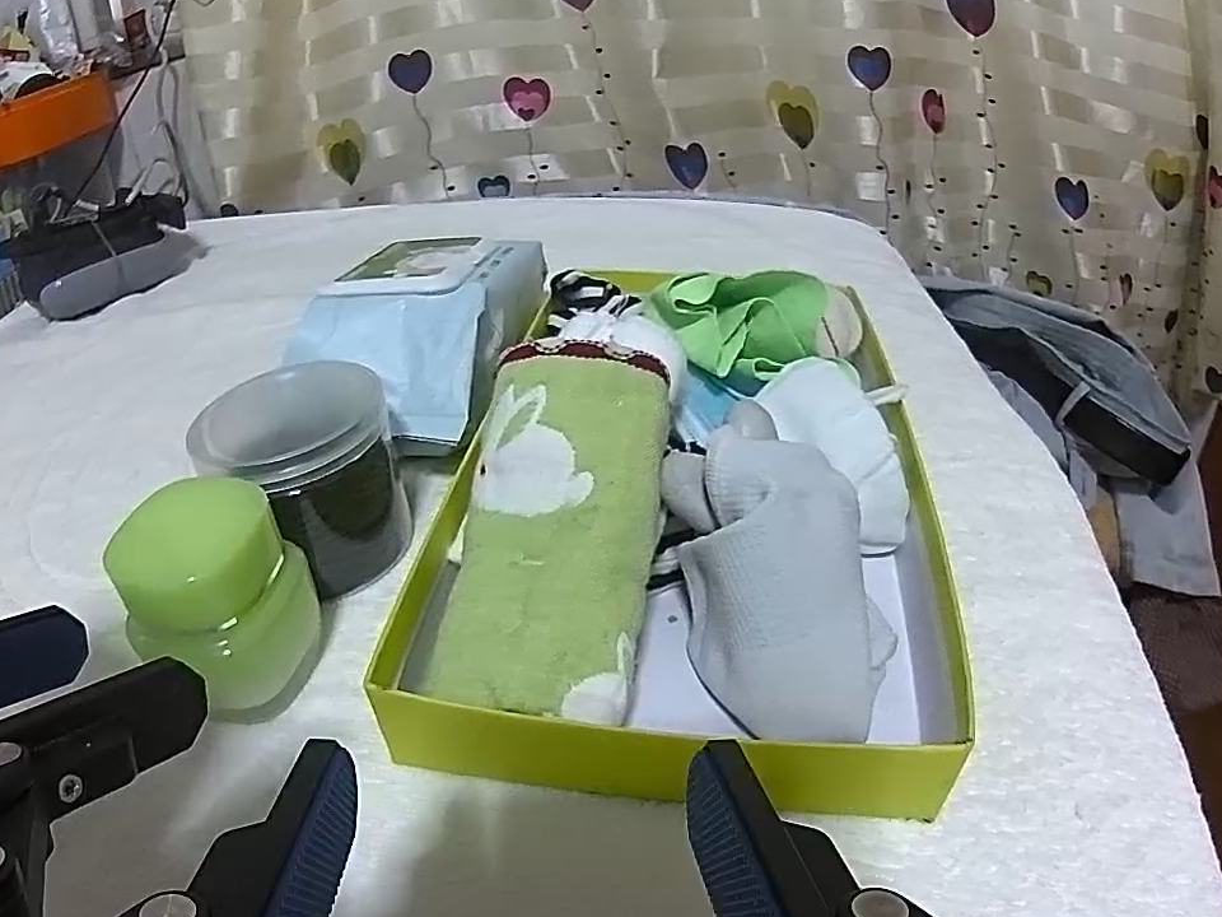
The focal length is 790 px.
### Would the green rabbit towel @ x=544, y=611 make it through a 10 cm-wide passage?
yes

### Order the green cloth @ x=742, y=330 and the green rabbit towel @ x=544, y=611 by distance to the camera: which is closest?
The green rabbit towel, I think.

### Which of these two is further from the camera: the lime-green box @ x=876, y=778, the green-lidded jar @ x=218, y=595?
The green-lidded jar is further.

